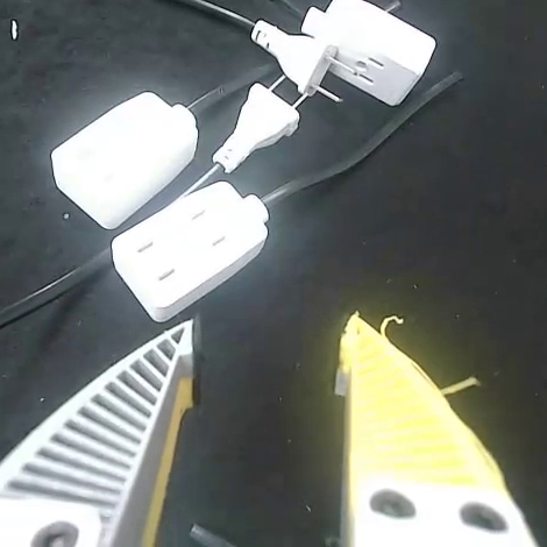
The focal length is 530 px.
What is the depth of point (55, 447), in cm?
8.5
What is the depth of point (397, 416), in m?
0.095
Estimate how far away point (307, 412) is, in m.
0.180
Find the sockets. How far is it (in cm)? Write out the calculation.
Position in the image: (189, 251)
Edge pixels: (128, 287), (260, 199)
Apparent size = √((260 - 128)² + (287 - 199)²) = 159 px
True size ≈ 5.7 cm
Distance from the camera = focal length × true size / apparent size = 530 × 5.7 / 159 = 19.0 cm
